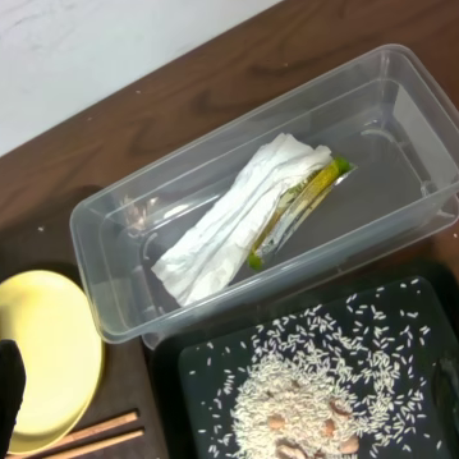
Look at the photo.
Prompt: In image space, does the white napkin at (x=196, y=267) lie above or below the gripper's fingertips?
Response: above

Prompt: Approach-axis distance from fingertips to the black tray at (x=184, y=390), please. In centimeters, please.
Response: 22.6 centimetres

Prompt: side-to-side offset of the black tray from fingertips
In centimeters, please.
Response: 3.8 centimetres left

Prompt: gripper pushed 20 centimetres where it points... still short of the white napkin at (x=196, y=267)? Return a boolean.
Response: true

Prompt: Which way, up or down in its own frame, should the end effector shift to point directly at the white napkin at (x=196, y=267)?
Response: down

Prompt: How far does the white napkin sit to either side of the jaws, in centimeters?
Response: 2.8 centimetres left

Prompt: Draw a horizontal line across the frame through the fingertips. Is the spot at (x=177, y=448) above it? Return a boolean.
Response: false

